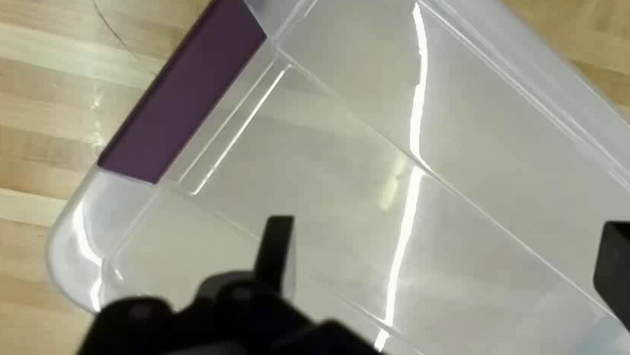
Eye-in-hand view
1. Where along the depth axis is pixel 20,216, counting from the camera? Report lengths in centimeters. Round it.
Estimated at 47 cm.
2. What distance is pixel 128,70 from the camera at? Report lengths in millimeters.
Close to 435 mm.
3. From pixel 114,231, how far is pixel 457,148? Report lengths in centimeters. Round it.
27 cm or so.
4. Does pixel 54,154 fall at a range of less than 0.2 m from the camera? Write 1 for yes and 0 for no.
0
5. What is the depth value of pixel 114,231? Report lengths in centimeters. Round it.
Approximately 31 cm.
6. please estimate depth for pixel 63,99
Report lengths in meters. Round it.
Approximately 0.44 m.
